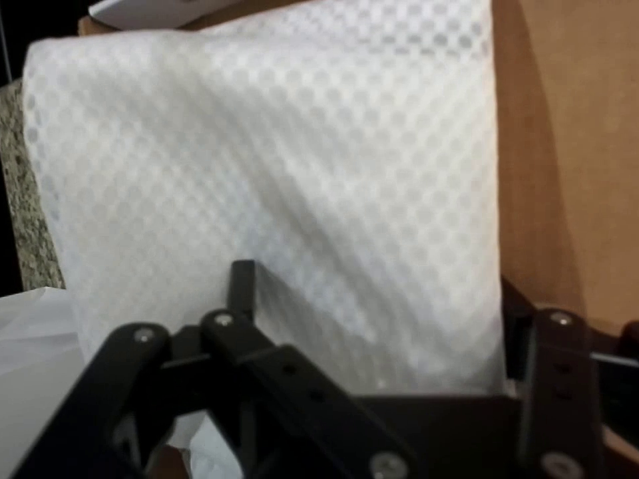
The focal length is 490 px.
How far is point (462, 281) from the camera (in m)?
0.13
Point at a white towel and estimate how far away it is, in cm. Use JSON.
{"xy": [309, 153], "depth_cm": 13.3}
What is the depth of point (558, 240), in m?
0.16
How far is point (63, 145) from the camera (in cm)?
15.4
